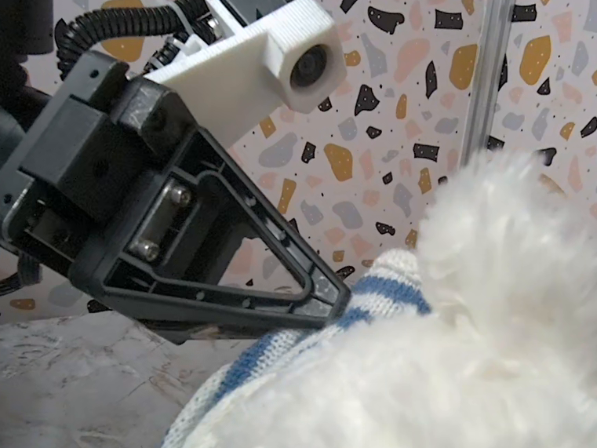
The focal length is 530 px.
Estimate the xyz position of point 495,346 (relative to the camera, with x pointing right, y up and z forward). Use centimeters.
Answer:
(3.2, -1.9, 8.1)

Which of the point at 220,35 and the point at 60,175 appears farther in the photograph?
the point at 220,35

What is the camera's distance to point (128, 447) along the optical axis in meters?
0.459

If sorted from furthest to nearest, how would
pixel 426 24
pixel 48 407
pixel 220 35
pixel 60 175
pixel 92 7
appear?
1. pixel 426 24
2. pixel 92 7
3. pixel 48 407
4. pixel 220 35
5. pixel 60 175

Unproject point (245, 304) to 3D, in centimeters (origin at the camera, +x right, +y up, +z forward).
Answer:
(-1.7, -2.6, 18.4)

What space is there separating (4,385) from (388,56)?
63.3cm

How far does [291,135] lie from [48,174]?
629mm

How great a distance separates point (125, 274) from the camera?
190 mm

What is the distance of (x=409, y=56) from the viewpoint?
32.96 inches

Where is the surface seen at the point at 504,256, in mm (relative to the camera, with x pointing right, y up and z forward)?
(34, -5, 84)

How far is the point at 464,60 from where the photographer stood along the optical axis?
872 millimetres

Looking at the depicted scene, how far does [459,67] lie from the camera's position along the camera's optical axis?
0.872 meters

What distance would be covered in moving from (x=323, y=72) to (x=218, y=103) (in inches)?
1.97

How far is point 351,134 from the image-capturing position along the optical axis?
834 millimetres

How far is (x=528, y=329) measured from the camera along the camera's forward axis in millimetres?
80

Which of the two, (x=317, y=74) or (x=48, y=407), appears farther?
(x=48, y=407)

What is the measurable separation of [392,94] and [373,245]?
0.227m

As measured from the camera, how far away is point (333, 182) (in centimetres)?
84.2

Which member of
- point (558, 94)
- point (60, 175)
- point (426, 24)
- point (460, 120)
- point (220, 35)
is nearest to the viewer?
point (60, 175)

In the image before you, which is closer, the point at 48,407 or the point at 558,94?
the point at 48,407

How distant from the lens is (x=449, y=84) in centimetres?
87.3

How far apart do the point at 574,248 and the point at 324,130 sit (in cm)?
74.6
